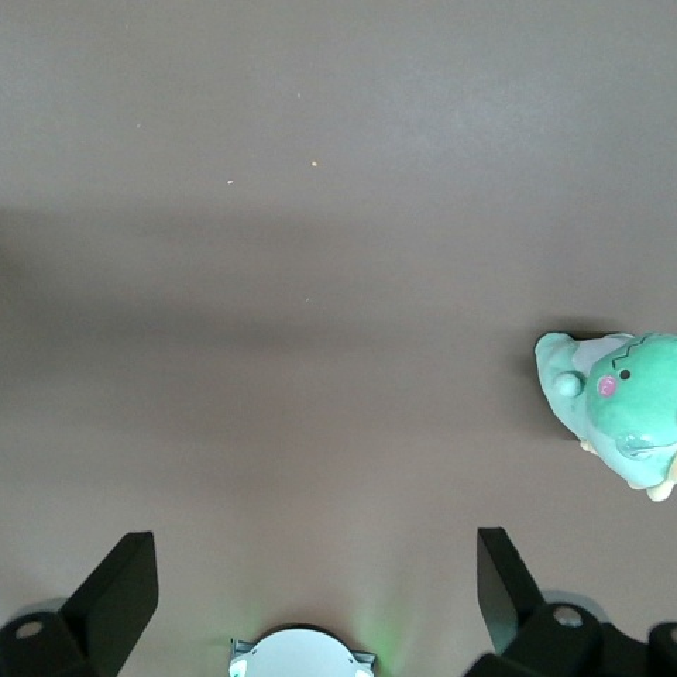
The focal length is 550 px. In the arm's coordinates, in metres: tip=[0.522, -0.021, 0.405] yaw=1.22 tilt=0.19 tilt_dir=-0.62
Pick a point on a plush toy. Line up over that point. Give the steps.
Plush toy: pixel (642, 401)
Where the gripper would land: (358, 280)
Error right in the picture ≈ 0.217 m
Error up in the picture ≈ -0.059 m
Picture right, in the arm's axes = (cos(yaw), sin(yaw)) = (cos(1.22), sin(1.22)) = (0.344, 0.939)
Picture up, in the arm's axes = (-sin(yaw), cos(yaw)) = (-0.939, 0.344)
Move = error right * picture right + error up * picture up = 0.217 * (0.344, 0.939) + (-0.059) * (-0.939, 0.344) = (0.130, 0.183) m
Goal = tip + move = (0.522, -0.021) + (0.130, 0.183) = (0.652, 0.162) m
Length of the move = sqrt(0.130^2 + 0.183^2) = 0.224 m
Lined up before moving (within 0.02 m)? 0.224 >= 0.02, so no
